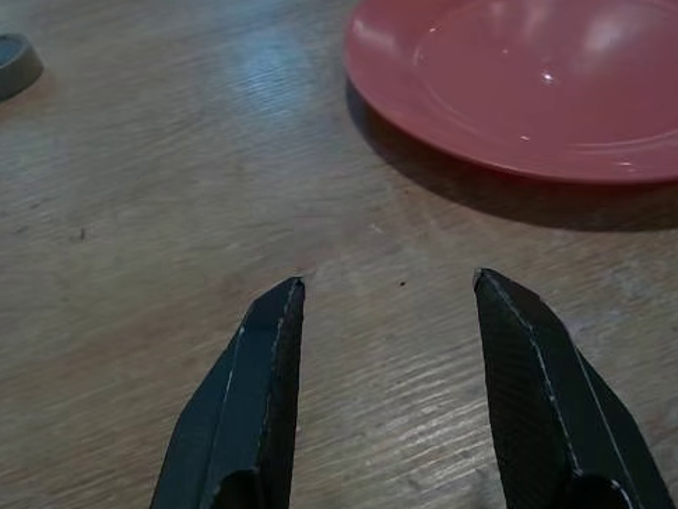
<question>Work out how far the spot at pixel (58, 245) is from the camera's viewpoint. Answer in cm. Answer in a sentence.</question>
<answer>From the lens, the spot at pixel (58, 245) is about 23.6 centimeters away.</answer>
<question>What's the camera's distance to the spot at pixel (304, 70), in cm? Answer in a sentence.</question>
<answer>The spot at pixel (304, 70) appears at a camera distance of 29.3 centimeters.</answer>
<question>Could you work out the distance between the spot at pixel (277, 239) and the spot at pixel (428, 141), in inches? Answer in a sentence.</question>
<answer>The estimated distance from the spot at pixel (428, 141) to the spot at pixel (277, 239) is 2.6 inches.</answer>
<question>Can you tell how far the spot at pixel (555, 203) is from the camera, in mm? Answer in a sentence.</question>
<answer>Relative to the camera, the spot at pixel (555, 203) sits at a depth of 207 millimeters.</answer>
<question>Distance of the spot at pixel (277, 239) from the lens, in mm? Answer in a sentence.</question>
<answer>The distance from the camera to the spot at pixel (277, 239) is 218 millimeters.</answer>
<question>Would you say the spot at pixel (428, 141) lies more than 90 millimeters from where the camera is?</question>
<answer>yes</answer>
